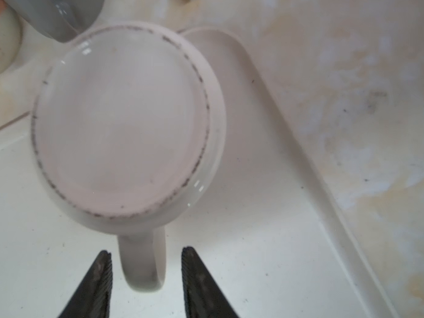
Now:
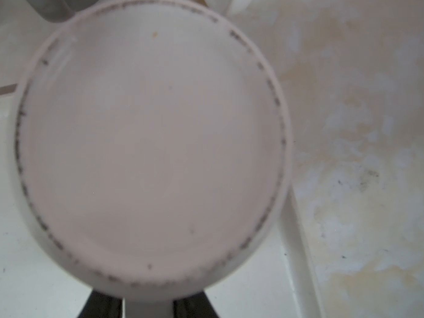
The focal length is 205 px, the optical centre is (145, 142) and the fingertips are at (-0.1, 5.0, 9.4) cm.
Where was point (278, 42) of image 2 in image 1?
[255, 3]
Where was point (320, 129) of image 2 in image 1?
[313, 67]
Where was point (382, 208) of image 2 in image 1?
[398, 124]
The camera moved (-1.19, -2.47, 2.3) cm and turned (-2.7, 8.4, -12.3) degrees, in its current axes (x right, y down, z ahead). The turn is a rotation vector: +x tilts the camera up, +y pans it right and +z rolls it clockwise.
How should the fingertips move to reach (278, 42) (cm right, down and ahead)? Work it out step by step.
In image 1: (255, 3)
Lens distortion: small, but non-square pixels can throw off triangulation
Estimated depth ≈ 14.5 cm
Right of the camera ≈ 9.5 cm
Down from the camera ≈ -6.6 cm
From the fingertips = (right, down, depth) - fingertips = (9.5, -6.6, 14.5) - (-0.1, 5.0, 9.4) = (9.6, -11.6, 5.1) cm
Between the fingers? no
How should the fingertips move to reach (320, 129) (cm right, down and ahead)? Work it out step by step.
In image 1: (313, 67)
Lens distortion: small
With the camera's turn undone = (313, 67) rotated by (2.7, -8.4, 12.3) degrees = (281, 96)
Parallax in x = 281 - 320 = -39 px
Pixels from centre = 281 - 145 = 136 px
Depth = (focal length · move right - pixels from centre · move ahead) / parallax = (205 · (-1.19) - 136 · 2.3) / (-39) = (-243.95 - 312.8) / (-39) = -556.75 / (-39) = 14.3 cm
Right of the camera = (x - centre x) · depth / focal length = (320 - 145) · 14.3 / 205 = 12.2 cm
Down from the camera = (y - centre y) · depth / focal length = (129 - 142) · 14.3 / 205 = -0.9 cm
From the fingertips = (right, down, depth) - fingertips = (12.2, -0.9, 14.3) - (-0.1, 5.0, 9.4) = (12.3, -5.9, 4.9) cm
Between the fingers? no
